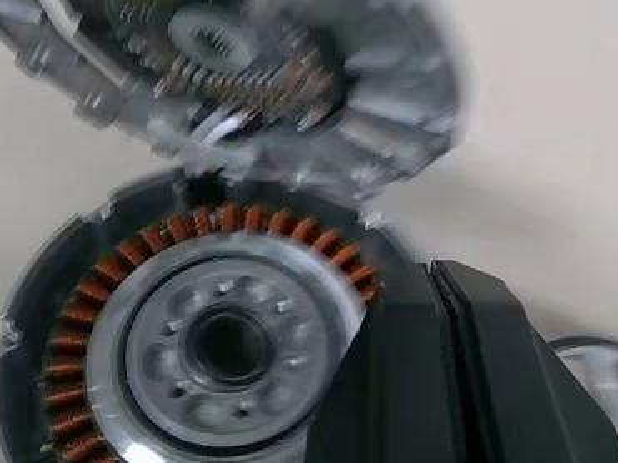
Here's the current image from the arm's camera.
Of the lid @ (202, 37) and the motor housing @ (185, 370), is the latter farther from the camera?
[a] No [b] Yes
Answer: b
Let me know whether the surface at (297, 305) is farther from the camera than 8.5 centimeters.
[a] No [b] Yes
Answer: b
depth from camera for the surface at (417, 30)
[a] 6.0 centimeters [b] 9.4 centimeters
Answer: b
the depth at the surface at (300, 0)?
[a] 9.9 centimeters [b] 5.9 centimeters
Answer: a
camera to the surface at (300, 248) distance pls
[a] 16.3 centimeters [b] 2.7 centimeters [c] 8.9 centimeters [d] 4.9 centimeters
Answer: a
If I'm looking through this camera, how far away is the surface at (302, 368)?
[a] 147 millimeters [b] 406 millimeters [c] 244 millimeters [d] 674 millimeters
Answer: a
